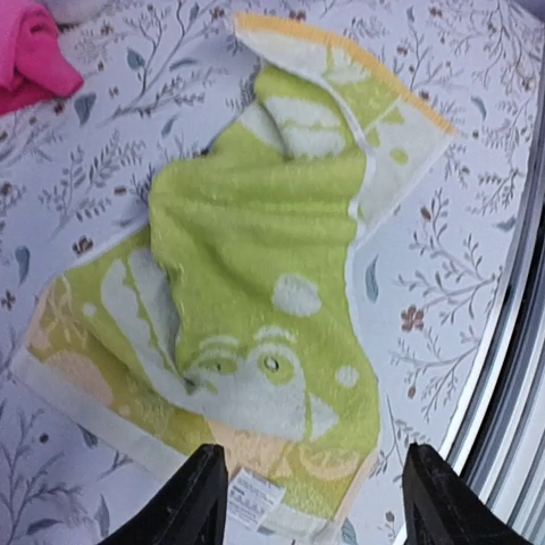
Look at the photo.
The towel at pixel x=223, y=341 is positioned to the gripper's left.
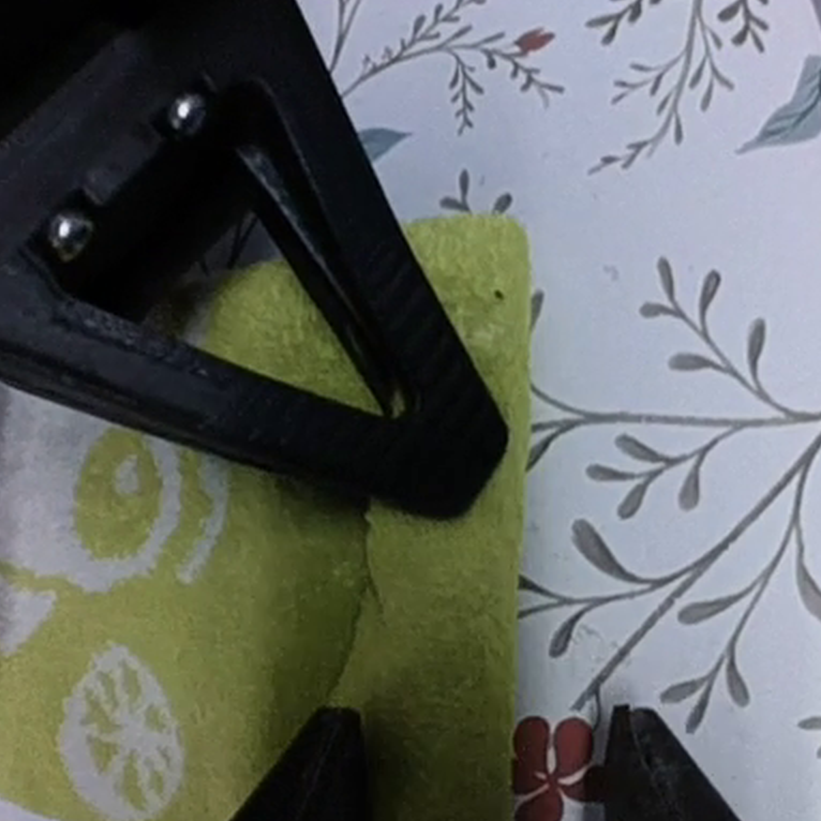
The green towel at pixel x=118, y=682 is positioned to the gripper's left.
